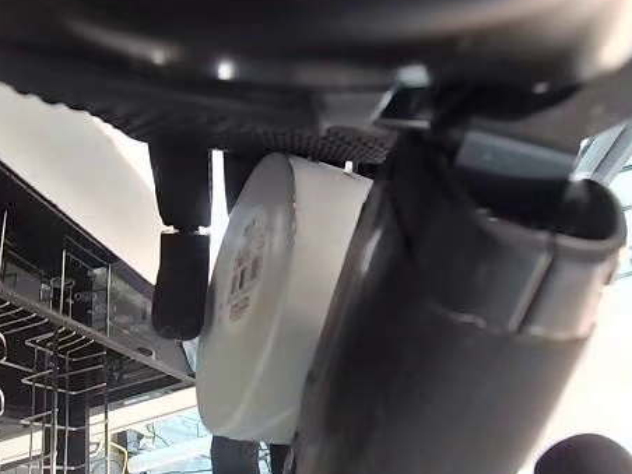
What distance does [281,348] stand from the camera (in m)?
0.09

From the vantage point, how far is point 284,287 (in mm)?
88

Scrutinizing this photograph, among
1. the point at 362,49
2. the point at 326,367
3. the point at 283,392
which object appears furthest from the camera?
the point at 283,392

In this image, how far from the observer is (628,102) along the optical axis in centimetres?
5.5

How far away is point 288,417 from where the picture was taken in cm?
9.5

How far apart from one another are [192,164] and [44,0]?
92mm

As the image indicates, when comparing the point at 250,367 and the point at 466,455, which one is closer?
the point at 466,455

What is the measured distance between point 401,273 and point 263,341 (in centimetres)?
4.4

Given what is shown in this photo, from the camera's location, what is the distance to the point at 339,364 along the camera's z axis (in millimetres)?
68

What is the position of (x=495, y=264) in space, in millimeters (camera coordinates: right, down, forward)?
(21, 3, 49)

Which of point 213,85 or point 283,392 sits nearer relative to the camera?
point 213,85

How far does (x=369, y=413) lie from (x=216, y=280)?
7.7 cm

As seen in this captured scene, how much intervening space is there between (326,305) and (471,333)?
41mm

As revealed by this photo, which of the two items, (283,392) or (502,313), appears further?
(283,392)

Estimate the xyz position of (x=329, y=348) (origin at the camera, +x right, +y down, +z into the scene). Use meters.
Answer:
(0.002, 0.019, 0.072)

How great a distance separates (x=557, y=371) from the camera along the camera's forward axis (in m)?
0.06

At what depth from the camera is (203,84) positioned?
5.3 centimetres

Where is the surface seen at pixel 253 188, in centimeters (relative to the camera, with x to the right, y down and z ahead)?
(-1.7, -1.3, 11.9)

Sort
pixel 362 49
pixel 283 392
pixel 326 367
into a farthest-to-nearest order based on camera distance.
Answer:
1. pixel 283 392
2. pixel 326 367
3. pixel 362 49

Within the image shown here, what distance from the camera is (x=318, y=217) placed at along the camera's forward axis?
93 millimetres

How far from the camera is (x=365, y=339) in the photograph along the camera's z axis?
0.06 metres

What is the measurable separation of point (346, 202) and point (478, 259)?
52mm

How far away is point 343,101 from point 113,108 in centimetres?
3.2
